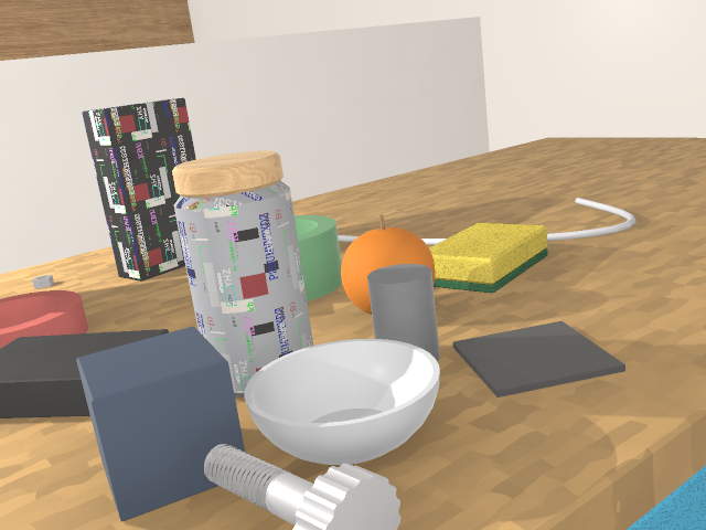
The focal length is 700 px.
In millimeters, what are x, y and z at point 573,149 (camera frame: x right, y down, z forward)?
(342, -179, 1090)

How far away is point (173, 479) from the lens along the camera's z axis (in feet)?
0.960

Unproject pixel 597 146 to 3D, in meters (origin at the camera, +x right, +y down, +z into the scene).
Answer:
(0.381, -0.185, 1.091)

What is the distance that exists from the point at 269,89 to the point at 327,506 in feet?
3.092

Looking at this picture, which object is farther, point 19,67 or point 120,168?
point 19,67

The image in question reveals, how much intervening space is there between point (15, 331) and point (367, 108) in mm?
837

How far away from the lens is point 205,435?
0.295 m

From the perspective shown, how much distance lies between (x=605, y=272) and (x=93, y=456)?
1.198 ft

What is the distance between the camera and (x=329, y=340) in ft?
1.477

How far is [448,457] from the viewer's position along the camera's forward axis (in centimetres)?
30.3

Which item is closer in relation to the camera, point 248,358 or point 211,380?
point 211,380

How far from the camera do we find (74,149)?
92.9 centimetres

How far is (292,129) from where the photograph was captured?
1124 millimetres

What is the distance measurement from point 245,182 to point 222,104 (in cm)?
73.6

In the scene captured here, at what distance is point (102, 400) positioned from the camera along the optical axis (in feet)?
0.895

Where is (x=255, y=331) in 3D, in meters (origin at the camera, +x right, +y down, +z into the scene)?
(-0.051, 0.035, 0.367)

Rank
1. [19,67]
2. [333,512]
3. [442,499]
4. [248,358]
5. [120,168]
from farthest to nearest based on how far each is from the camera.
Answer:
1. [19,67]
2. [120,168]
3. [248,358]
4. [442,499]
5. [333,512]

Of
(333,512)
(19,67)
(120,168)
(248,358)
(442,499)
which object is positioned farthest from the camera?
(19,67)

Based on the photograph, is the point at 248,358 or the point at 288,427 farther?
the point at 248,358

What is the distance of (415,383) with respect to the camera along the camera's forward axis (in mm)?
336

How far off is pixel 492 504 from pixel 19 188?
812 mm

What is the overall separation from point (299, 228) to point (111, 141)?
0.602 feet

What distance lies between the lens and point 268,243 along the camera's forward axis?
14.17 inches
